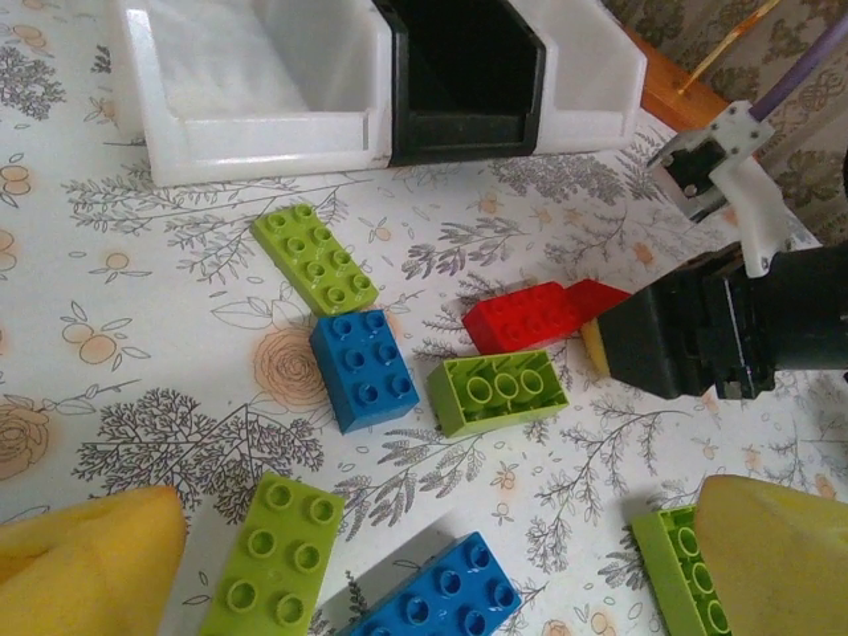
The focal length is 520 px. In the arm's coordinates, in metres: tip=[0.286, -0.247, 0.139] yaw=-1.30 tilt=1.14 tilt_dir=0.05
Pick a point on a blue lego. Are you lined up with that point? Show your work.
Blue lego: at (437, 596)
Spot straight below the gripper: (307, 592)
Gap right in the image ~ 0.047 m
Gap up in the image ~ 0.001 m
Image right, in the arm's axes = (cos(yaw), sin(yaw)) = (cos(-1.30), sin(-1.30)) = (0.267, -0.964)
Image up, in the arm's axes = (-sin(yaw), cos(yaw)) = (0.964, 0.267)
Move = gap right * image right + gap up * image up = 0.047 * (0.267, -0.964) + 0.001 * (0.964, 0.267) = (0.014, -0.045) m
Target = tip + move = (0.286, -0.247) + (0.014, -0.045) = (0.300, -0.292) m
Length of the move = sqrt(0.014**2 + (-0.045)**2) = 0.047 m
Lined up (within 0.02 m)? 0.047 >= 0.02, so no
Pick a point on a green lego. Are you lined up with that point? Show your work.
Green lego: at (273, 555)
Spot straight below the gripper: (307, 592)
Gap right in the image ~ -0.013 m
Gap up in the image ~ 0.011 m
Image right, in the arm's axes = (cos(yaw), sin(yaw)) = (cos(-1.30), sin(-1.30)) = (0.267, -0.964)
Image up, in the arm's axes = (-sin(yaw), cos(yaw)) = (0.964, 0.267)
Move = gap right * image right + gap up * image up = -0.013 * (0.267, -0.964) + 0.011 * (0.964, 0.267) = (0.007, 0.015) m
Target = tip + move = (0.286, -0.247) + (0.007, 0.015) = (0.293, -0.232) m
Length of the move = sqrt(0.007**2 + 0.015**2) = 0.017 m
Lined up (within 0.02 m)? 0.017 < 0.02, so yes
